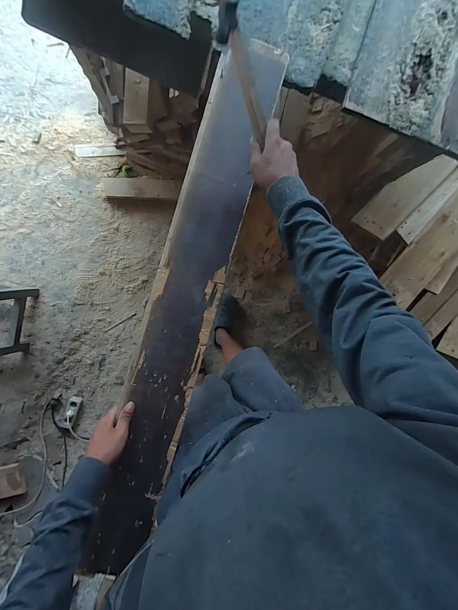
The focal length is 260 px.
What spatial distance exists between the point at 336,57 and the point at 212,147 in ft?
1.31

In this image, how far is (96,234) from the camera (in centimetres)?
135.7

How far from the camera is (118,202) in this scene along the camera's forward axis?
1371mm

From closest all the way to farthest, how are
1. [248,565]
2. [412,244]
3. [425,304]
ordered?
[248,565], [412,244], [425,304]

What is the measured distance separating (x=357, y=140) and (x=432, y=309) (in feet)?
2.91

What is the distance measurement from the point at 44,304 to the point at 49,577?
1.32 meters

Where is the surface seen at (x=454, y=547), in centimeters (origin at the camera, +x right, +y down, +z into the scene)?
(13.5, 14.5, 15.4)

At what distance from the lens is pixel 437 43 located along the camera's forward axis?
2.053 ft

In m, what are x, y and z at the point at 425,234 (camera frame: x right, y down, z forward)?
(0.740, -0.265, 0.972)

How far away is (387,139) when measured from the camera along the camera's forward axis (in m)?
0.84

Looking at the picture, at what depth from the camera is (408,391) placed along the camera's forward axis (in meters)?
0.24

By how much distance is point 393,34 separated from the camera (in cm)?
61.0

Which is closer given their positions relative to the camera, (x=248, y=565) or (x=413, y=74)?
(x=248, y=565)

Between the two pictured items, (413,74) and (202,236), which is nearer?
(202,236)

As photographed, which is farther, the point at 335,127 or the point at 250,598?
the point at 335,127

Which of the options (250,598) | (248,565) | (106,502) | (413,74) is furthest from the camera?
(413,74)

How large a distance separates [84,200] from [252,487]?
4.986 feet

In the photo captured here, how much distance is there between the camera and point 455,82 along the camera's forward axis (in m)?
0.63

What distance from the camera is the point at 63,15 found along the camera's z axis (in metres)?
0.61

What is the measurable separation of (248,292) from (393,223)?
74.9 centimetres

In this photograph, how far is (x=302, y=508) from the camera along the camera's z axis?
0.722 ft

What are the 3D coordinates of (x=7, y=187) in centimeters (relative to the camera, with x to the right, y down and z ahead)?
(-112.5, -59.6, 131.3)

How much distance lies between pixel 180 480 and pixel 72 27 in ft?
3.39
